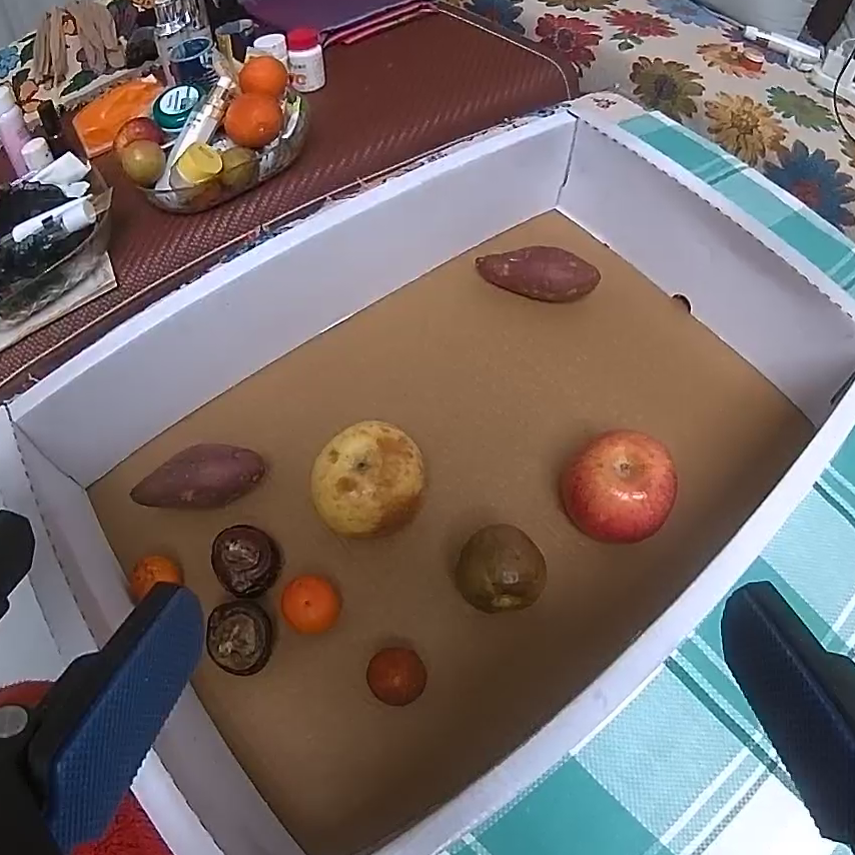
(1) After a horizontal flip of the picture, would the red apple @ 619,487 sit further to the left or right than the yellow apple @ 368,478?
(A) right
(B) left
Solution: (B)
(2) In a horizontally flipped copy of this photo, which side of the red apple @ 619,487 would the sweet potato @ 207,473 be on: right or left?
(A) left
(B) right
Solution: (B)
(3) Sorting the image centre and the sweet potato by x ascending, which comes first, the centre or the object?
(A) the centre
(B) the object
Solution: (B)
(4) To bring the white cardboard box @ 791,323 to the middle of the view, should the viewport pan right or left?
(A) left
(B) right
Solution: (B)
